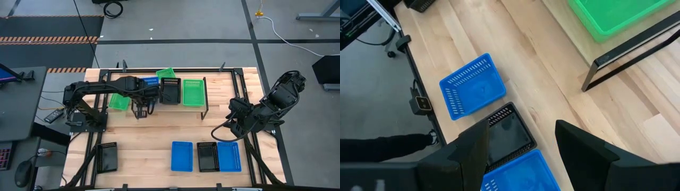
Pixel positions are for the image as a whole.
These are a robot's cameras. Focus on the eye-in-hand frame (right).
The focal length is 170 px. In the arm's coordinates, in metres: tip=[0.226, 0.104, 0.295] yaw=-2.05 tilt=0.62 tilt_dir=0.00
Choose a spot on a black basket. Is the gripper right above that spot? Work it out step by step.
Black basket: pixel (507, 133)
Spot straight below the gripper: (556, 127)
Error right in the picture ≈ -0.118 m
Error up in the picture ≈ -0.014 m
Picture right, in the arm's axes = (cos(yaw), sin(yaw)) = (cos(-2.05), sin(-2.05)) = (-0.461, -0.887)
Picture up, in the arm's axes = (-sin(yaw), cos(yaw)) = (0.887, -0.461)
Move = error right × picture right + error up × picture up = -0.118 × (-0.461, -0.887) + (-0.014) × (0.887, -0.461) = (0.042, 0.111) m
Target = tip + move = (0.226, 0.104) + (0.042, 0.111) = (0.268, 0.215) m
Distance to move = √(0.042² + 0.111²) = 0.119 m
Lined up (within 0.02 m)? 0.119 ≥ 0.02, so no
